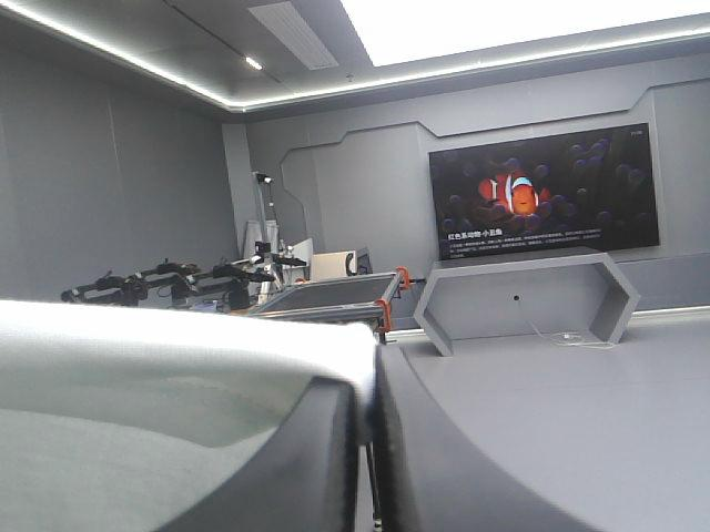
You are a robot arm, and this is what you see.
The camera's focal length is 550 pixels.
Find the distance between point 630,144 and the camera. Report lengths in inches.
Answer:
57.6in
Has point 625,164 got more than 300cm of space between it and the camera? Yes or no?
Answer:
no
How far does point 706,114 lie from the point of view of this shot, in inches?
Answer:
55.8in
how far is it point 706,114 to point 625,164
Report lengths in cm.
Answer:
22.4cm
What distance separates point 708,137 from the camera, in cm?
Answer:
141.9cm
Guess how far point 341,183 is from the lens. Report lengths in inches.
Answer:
65.0in
